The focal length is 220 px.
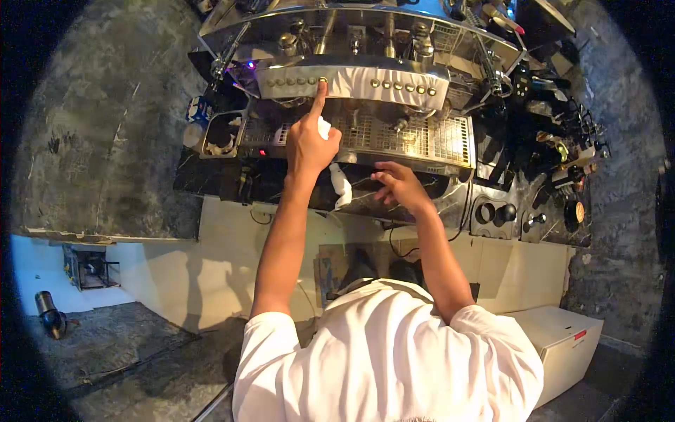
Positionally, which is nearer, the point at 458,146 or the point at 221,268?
the point at 458,146

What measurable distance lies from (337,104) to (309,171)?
0.31 meters

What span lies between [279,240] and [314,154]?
0.16 m

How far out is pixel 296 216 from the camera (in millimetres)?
366

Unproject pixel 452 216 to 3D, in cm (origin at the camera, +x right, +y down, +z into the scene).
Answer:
(37.1, 0.6, 67.2)

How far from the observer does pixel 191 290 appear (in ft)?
5.57

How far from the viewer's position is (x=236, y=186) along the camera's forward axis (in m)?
0.72

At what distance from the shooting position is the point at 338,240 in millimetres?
1565

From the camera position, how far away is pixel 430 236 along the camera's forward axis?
1.333ft

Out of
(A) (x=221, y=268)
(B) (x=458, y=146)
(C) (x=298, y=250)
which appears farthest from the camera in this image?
(A) (x=221, y=268)

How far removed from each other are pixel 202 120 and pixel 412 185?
29.52 inches

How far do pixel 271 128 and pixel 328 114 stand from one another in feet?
0.57

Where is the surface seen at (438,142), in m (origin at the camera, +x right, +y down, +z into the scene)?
(0.268, -0.202, 0.543)

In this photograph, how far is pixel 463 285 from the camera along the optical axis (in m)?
0.38

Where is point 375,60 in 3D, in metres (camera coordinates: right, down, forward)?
(0.063, -0.296, 0.338)

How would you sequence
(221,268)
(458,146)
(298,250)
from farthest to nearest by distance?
(221,268), (458,146), (298,250)

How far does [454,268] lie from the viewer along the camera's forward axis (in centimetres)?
38.8

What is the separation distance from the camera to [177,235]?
143.2 centimetres

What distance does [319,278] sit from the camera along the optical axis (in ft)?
5.10

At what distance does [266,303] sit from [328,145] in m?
0.32

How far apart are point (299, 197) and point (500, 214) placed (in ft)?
2.33

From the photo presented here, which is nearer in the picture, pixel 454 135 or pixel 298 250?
pixel 298 250
